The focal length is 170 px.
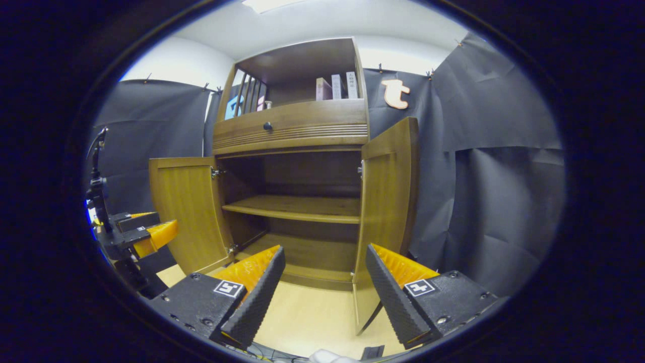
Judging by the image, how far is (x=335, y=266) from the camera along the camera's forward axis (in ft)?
1.87

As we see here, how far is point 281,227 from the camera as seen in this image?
0.90 metres

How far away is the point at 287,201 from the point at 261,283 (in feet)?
1.87

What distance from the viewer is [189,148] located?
988 millimetres

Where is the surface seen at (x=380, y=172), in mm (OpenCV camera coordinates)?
(88, -23, 239)

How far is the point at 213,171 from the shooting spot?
1.704 feet

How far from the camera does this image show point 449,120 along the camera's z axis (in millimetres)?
695

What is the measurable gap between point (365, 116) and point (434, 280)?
1.385ft

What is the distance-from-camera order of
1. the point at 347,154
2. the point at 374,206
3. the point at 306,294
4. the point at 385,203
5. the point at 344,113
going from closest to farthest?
the point at 385,203
the point at 374,206
the point at 344,113
the point at 306,294
the point at 347,154

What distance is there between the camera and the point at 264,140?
454mm

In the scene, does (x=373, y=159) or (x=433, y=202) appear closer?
(x=373, y=159)

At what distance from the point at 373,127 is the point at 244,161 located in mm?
760

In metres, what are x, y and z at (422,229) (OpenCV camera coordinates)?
(0.645, 0.325, 0.881)

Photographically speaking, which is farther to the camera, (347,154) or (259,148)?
(347,154)

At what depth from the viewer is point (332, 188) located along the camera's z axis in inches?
31.01

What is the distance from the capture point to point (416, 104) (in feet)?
2.72

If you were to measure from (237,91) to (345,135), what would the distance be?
1211 mm

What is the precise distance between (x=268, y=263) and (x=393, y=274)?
95 millimetres

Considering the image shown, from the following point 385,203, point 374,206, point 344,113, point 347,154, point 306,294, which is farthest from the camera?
point 347,154

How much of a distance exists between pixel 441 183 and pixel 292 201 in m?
0.90

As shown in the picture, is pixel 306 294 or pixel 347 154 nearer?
pixel 306 294

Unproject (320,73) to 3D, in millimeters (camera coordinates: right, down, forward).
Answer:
(-18, -697, 679)

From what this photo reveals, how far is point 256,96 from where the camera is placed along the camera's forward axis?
731 millimetres
